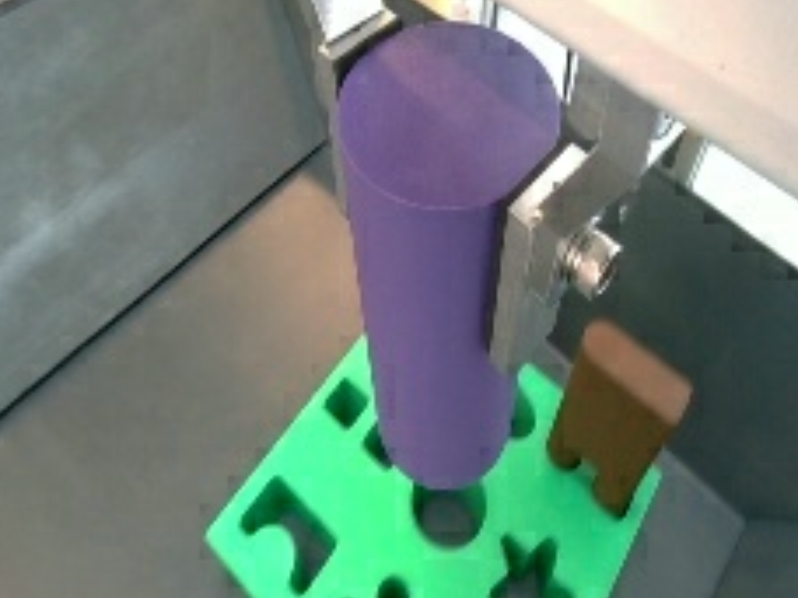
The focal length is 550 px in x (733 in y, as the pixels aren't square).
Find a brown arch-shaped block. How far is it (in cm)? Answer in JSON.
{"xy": [617, 407], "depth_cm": 31.8}
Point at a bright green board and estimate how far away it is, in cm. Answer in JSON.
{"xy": [579, 582], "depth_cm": 35.7}
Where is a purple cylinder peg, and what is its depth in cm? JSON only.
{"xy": [432, 302], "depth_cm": 12.7}
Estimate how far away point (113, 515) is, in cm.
42.4
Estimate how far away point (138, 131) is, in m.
0.507
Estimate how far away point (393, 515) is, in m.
0.376
